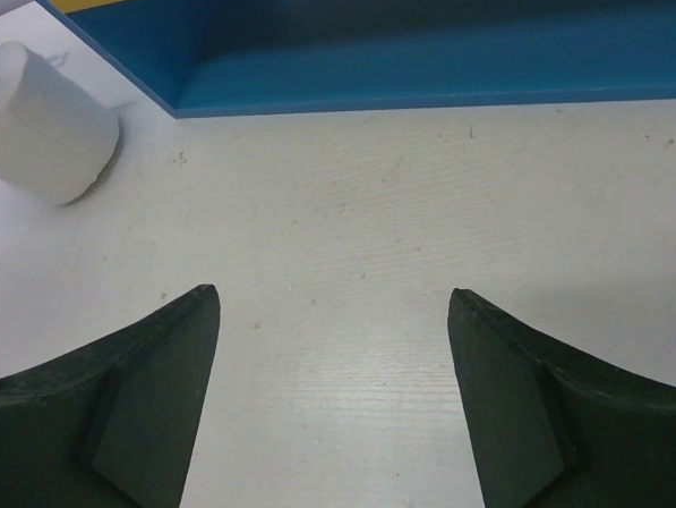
Comparing the gripper with the white paper towel roll at (36, 134), is the gripper the one farther to the right? Return JSON.
=> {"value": true}
Does pushing the gripper 55cm ahead make its fingertips undershoot the white paper towel roll at (36, 134)? Return JSON.
=> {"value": false}
